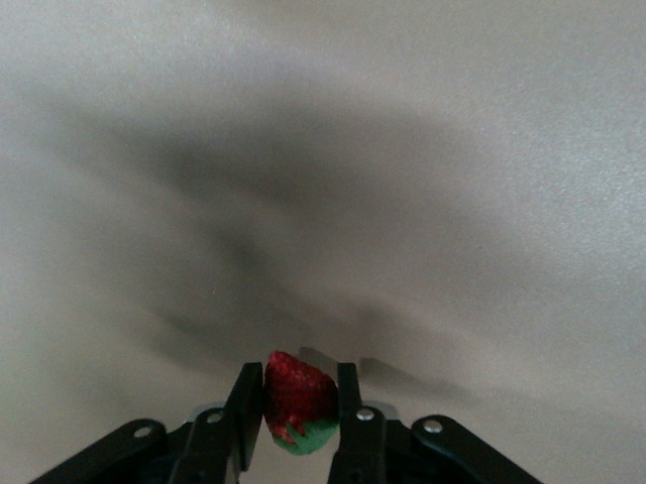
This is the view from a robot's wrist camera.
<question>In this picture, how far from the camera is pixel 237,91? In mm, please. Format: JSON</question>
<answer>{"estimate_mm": 162}</answer>
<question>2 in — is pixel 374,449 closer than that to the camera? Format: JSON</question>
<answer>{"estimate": false}</answer>
